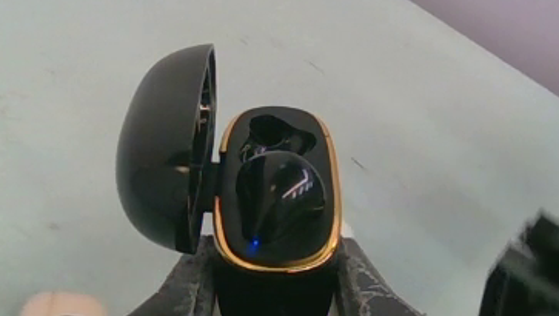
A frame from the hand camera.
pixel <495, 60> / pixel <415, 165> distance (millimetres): 272
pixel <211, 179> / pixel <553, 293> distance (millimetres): 155
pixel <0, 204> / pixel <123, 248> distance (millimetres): 80
